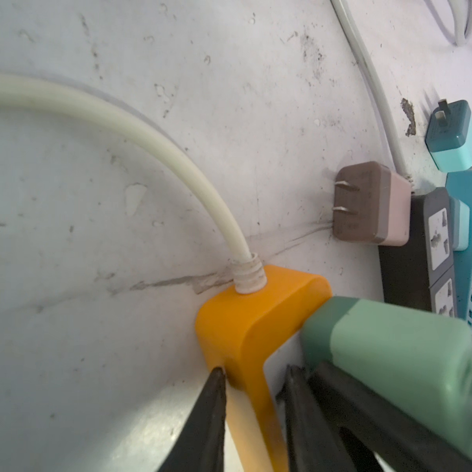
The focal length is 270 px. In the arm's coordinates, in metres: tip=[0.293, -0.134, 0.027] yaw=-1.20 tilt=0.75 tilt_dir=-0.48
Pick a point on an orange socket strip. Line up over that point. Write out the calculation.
Orange socket strip: pixel (244, 323)
Where the gripper would land: (254, 385)
Gap right in the image ≈ -0.006 m
Gap up in the image ≈ 0.023 m
Image right, in the arm's axes = (cos(yaw), sin(yaw)) = (cos(-1.20), sin(-1.20)) = (0.362, -0.932)
Image up, in the arm's axes = (-sin(yaw), cos(yaw)) = (0.932, 0.362)
Move = gap right * image right + gap up * image up = -0.006 * (0.362, -0.932) + 0.023 * (0.932, 0.362) = (0.019, 0.014) m
Goal = tip + move = (0.293, -0.134) + (0.019, 0.014) = (0.312, -0.120) m
Distance to move = sqrt(0.019^2 + 0.014^2) = 0.024 m
Lined up already (within 0.02 m)? 0.024 >= 0.02, so no
